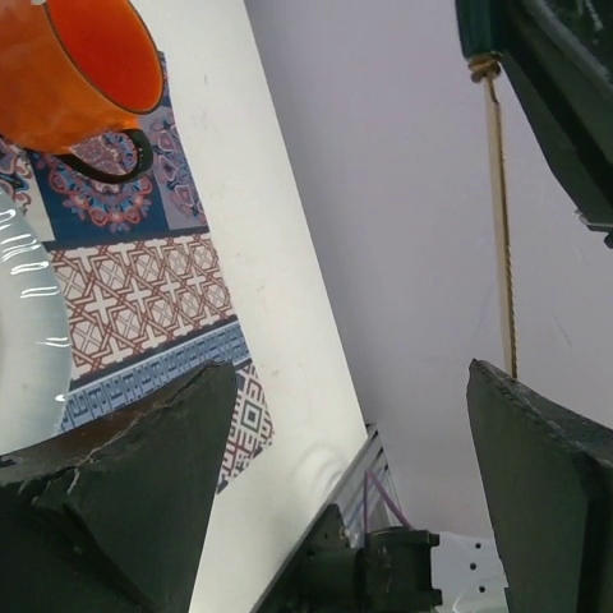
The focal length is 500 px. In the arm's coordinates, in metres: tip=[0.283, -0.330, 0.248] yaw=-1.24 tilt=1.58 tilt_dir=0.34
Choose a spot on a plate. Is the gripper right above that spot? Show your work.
Plate: at (5, 348)
Going straight down, the gripper lands at: (348, 372)
Error right in the picture ≈ -0.001 m
Error up in the picture ≈ 0.065 m
Picture right, in the arm's axes = (cos(yaw), sin(yaw)) = (cos(-1.24), sin(-1.24)) = (0.325, -0.946)
Picture up, in the arm's axes = (-sin(yaw), cos(yaw)) = (0.946, 0.325)
Move = error right · picture right + error up · picture up = -0.001 · (0.325, -0.946) + 0.065 · (0.946, 0.325) = (0.061, 0.022) m
Target = tip + move = (0.283, -0.330) + (0.061, 0.022) = (0.344, -0.308) m
Distance to move = √(0.061² + 0.022²) = 0.065 m
Lined up (within 0.02 m)? 0.065 ≥ 0.02, so no
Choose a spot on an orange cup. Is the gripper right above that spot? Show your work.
Orange cup: at (59, 73)
Going straight down, the gripper lands at: (348, 372)
Error right in the picture ≈ -0.071 m
Error up in the picture ≈ 0.187 m
Picture right, in the arm's axes = (cos(yaw), sin(yaw)) = (cos(-1.24), sin(-1.24)) = (0.325, -0.946)
Picture up, in the arm's axes = (-sin(yaw), cos(yaw)) = (0.946, 0.325)
Move = error right · picture right + error up · picture up = -0.071 · (0.325, -0.946) + 0.187 · (0.946, 0.325) = (0.154, 0.128) m
Target = tip + move = (0.283, -0.330) + (0.154, 0.128) = (0.437, -0.202) m
Distance to move = √(0.154² + 0.128²) = 0.200 m
Lined up (within 0.02 m)? 0.200 ≥ 0.02, so no
